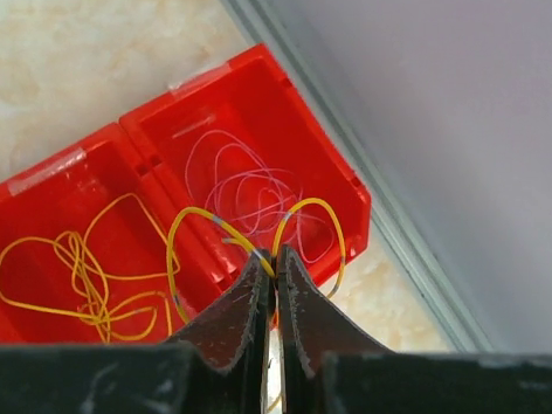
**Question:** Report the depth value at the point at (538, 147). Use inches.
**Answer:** 12.7 inches or so.

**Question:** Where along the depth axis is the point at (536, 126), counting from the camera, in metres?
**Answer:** About 0.314 metres from the camera.

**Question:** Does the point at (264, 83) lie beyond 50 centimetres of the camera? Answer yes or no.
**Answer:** No

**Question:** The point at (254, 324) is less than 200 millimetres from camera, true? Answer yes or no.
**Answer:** Yes

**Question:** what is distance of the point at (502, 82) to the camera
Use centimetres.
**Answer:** Approximately 31.6 centimetres.

